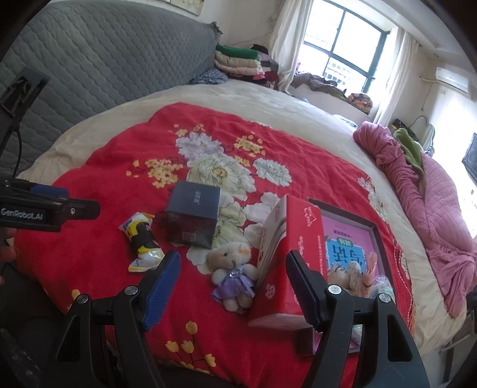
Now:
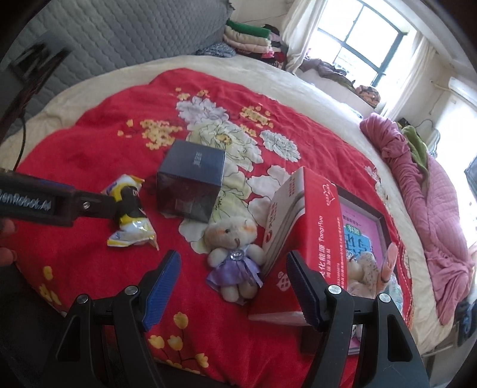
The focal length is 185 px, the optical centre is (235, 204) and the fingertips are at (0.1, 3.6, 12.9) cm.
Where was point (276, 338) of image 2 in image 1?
[273, 341]
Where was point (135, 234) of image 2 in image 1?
[151, 261]
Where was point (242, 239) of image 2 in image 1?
[238, 260]
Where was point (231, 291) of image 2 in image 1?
[231, 303]
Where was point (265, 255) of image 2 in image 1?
[258, 271]
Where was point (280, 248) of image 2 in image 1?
[268, 266]
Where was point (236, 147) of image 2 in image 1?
[231, 179]
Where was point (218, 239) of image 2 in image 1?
[218, 261]
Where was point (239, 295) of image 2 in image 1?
[238, 305]
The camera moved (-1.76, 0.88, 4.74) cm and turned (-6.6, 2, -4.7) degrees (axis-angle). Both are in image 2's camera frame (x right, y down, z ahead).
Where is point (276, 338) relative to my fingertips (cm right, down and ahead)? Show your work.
Same point in image 1: (273, 341)
Lens distortion: too large to triangulate
Depth ~ 16.6 cm
Right of the camera ~ 4.8 cm
Down from the camera ~ 15.2 cm
Offset = (right, down, depth) - fingertips = (4.8, 15.2, 16.6) - (0.1, 3.6, 12.9) = (4.7, 11.6, 3.7) cm
Would closing now pinch that exact spot? no
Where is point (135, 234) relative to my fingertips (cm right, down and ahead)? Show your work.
Same point in image 1: (151, 261)
Lens distortion: too large to triangulate
Depth ~ 17.4 cm
Right of the camera ~ -10.6 cm
Down from the camera ~ 3.2 cm
Offset = (right, down, depth) - fingertips = (-10.6, 3.2, 17.4) - (0.1, 3.6, 12.9) = (-10.7, -0.4, 4.5) cm
Would closing now pinch that exact spot? no
